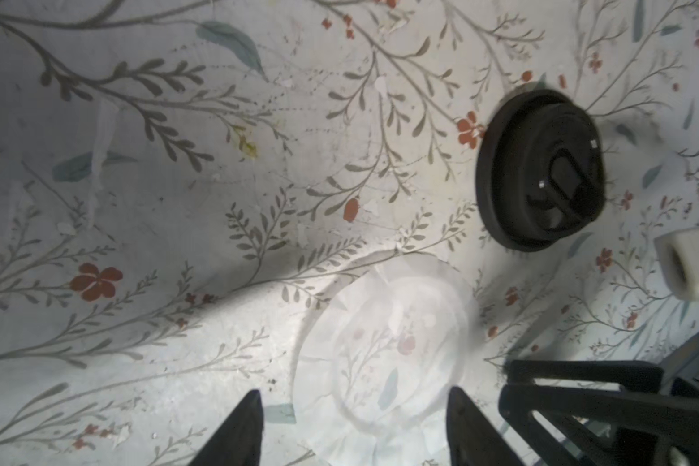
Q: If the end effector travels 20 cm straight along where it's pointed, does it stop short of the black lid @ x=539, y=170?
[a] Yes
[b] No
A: [b]
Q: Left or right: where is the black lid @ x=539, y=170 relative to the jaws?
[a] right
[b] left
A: [a]
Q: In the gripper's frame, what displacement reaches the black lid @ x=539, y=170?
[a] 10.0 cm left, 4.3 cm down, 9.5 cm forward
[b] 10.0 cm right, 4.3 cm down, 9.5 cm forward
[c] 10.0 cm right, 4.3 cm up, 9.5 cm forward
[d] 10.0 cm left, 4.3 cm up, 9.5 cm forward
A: [c]
